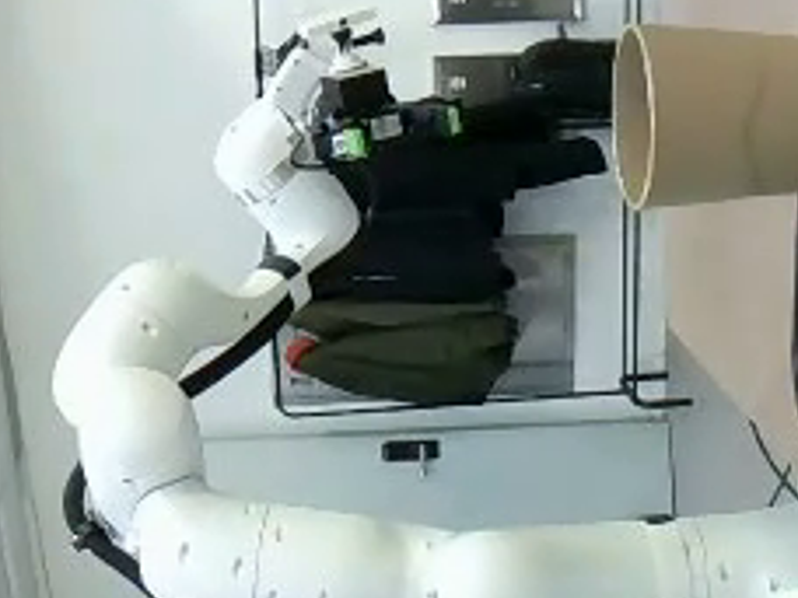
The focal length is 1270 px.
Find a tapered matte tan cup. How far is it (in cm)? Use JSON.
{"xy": [729, 113], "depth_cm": 53.2}
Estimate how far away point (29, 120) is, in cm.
404.7
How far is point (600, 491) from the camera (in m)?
4.684
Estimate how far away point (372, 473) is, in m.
4.595
